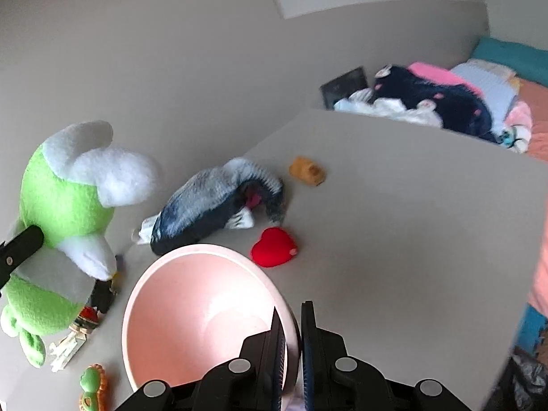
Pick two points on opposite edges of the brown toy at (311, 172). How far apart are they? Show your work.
Real span ≈ 4.9 cm
Edge pixels: (292, 163), (324, 179)
Span in pixels = √((324 - 292)² + (179 - 163)²) = 36 px
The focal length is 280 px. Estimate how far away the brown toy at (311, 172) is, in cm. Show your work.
Depth = focal length × real span / span in pixels = 280 × 4.9 / 36 = 38.1 cm
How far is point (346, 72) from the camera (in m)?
0.584
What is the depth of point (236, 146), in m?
0.490
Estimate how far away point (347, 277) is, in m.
0.260
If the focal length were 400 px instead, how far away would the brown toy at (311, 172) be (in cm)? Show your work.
Depth = focal length × real span / span in pixels = 400 × 4.9 / 36 = 54.4 cm
